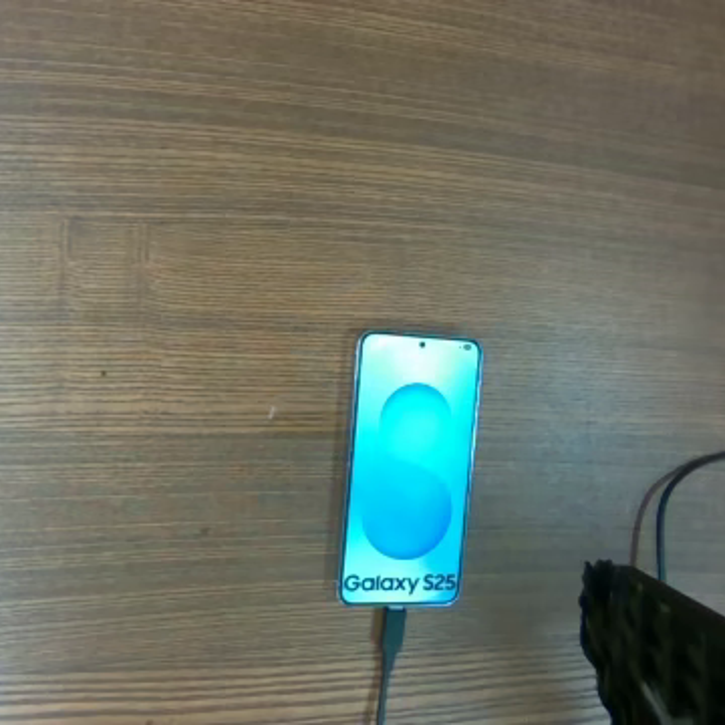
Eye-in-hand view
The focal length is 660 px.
the phone @ (417,381) aperture needed ... 6.8 centimetres
est. length of the phone @ (417,381) ... 14.6 centimetres
